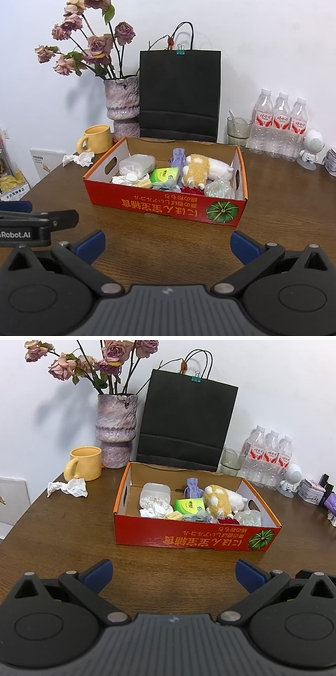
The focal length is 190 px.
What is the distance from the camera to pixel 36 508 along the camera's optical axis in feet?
1.264

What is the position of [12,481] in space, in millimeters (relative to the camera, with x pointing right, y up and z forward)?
(-802, 142, 745)

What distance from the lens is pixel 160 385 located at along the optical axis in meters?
0.465

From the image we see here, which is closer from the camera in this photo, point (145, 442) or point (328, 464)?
point (145, 442)

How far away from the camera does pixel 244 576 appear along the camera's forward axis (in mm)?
116

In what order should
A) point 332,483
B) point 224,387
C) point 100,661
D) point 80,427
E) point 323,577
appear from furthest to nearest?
point 332,483
point 80,427
point 224,387
point 323,577
point 100,661

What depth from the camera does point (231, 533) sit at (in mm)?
342

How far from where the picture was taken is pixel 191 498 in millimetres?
472

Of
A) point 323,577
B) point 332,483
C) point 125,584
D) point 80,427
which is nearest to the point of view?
point 323,577

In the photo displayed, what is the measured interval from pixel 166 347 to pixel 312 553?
76.0 cm

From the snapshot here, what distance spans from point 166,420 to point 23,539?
474 mm

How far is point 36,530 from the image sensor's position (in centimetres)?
33.3

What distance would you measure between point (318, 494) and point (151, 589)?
0.802m

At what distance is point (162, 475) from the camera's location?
0.514 meters

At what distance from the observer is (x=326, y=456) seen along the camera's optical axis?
0.633 m

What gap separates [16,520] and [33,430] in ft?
1.902

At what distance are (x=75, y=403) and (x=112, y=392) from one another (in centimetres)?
22.9

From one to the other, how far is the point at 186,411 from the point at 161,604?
488 mm

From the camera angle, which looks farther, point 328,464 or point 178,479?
point 328,464

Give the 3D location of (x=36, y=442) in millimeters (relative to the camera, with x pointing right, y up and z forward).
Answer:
(-565, 282, 656)

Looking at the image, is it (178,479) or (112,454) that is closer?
(178,479)

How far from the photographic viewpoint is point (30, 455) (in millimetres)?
686

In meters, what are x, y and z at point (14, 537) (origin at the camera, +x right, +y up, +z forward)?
(-0.318, -0.058, 0.302)
